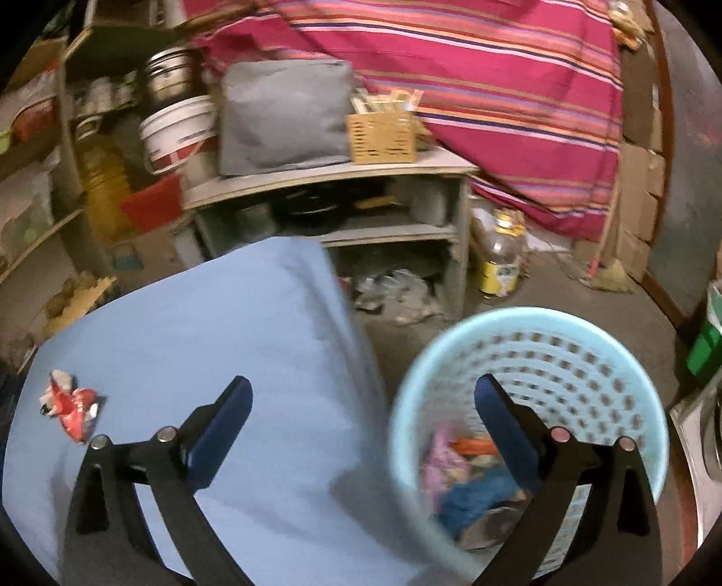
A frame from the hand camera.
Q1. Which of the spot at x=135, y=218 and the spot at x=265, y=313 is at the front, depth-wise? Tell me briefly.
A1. The spot at x=265, y=313, by the look of it.

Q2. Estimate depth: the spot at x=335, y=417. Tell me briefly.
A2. About 200 millimeters from the camera.

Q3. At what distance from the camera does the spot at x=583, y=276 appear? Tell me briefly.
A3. About 1062 millimeters.

